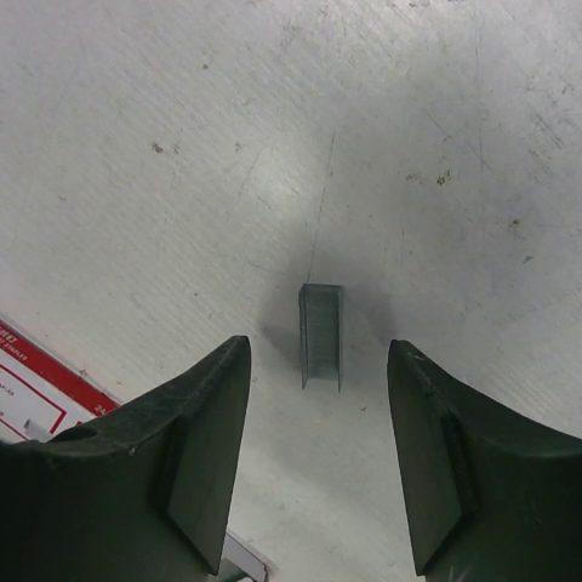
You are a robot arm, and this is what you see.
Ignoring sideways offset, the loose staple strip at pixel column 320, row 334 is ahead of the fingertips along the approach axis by 8 mm.
